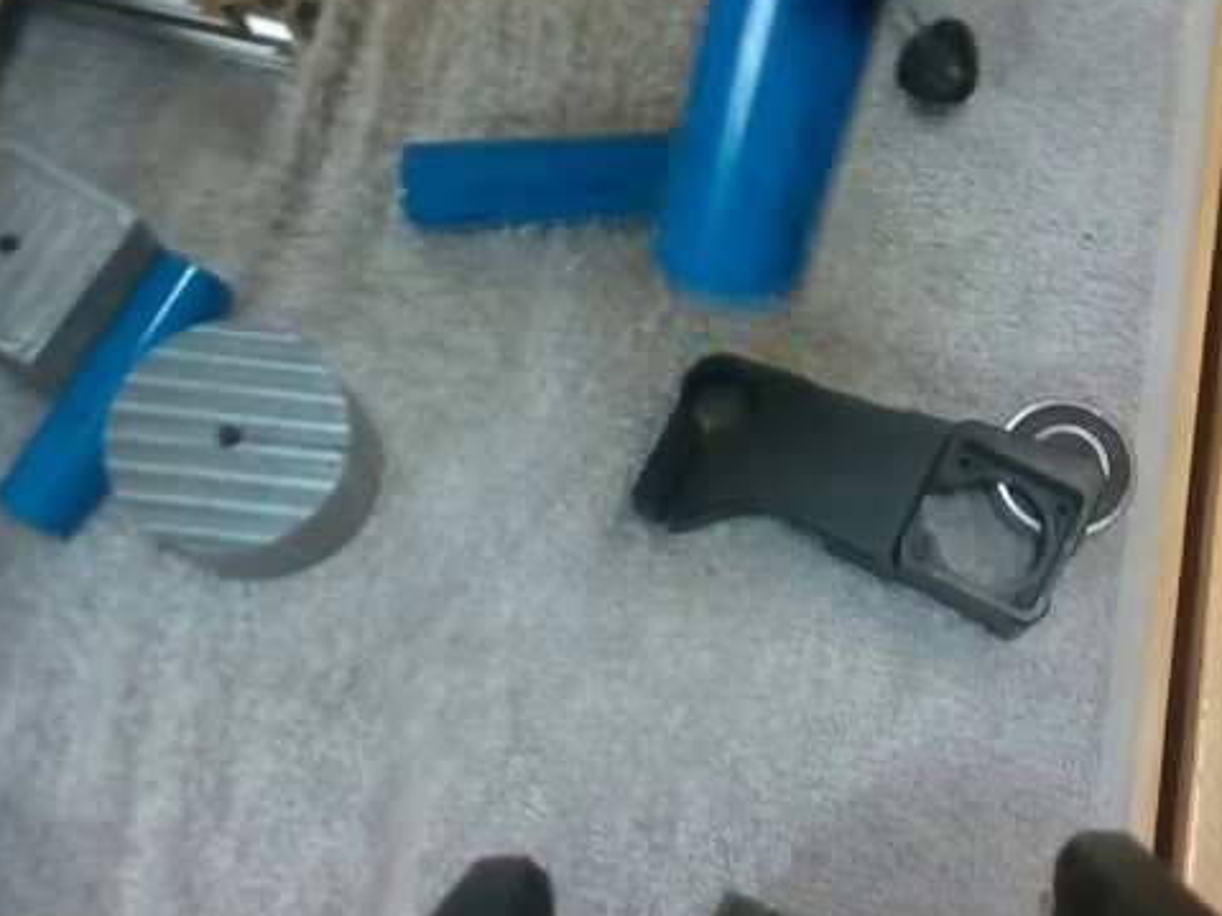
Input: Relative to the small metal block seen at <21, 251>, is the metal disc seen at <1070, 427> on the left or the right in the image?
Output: right
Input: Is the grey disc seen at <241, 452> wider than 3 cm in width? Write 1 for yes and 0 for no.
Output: 1
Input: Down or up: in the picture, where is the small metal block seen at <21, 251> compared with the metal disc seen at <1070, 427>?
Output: up
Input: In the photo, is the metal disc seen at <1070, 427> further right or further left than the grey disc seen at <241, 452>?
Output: right
